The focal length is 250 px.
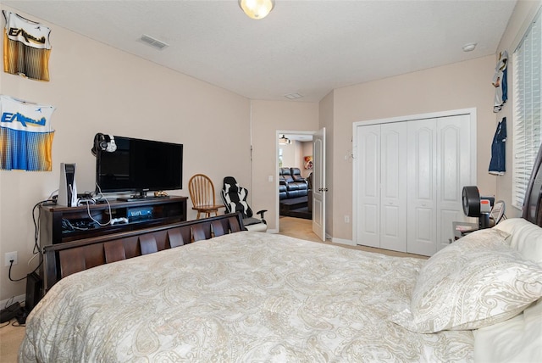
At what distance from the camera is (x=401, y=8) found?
7.67ft

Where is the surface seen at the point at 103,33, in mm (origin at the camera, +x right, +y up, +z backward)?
(-1823, 1610, -2777)

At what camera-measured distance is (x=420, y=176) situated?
3.85 metres

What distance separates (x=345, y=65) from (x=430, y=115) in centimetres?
145

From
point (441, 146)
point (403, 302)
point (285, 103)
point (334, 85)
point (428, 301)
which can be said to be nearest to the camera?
point (428, 301)

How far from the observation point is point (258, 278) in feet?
4.22

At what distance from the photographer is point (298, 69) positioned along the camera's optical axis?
369 centimetres

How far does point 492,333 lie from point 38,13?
387 cm

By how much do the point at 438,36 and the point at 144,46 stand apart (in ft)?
11.1

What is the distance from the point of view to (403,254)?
155 inches

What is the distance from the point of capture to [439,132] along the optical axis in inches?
145

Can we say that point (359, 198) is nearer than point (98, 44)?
No

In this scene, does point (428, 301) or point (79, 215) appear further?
point (79, 215)

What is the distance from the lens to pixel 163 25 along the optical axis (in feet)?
8.63

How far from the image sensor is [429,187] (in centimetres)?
378

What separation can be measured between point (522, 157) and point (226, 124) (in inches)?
155

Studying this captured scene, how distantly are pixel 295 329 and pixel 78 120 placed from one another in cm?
313

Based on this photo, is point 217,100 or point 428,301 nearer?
point 428,301

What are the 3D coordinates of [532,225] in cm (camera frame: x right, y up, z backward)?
(122, -20, -119)

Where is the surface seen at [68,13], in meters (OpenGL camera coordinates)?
(-1.94, 1.61, -2.44)

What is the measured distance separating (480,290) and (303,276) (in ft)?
2.45

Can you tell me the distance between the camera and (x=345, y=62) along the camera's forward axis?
11.4 ft

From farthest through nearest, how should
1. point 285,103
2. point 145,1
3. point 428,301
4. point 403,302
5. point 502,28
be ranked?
1. point 285,103
2. point 502,28
3. point 145,1
4. point 403,302
5. point 428,301
